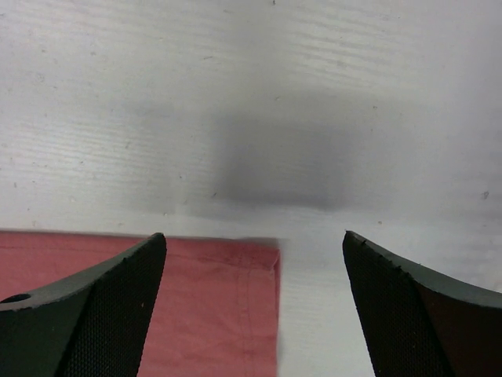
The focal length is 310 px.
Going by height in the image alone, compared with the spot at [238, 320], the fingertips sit higher.
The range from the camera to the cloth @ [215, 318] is 20.0 centimeters.
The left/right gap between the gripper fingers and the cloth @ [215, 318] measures 2.6 centimeters left.
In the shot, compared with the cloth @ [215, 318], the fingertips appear higher.
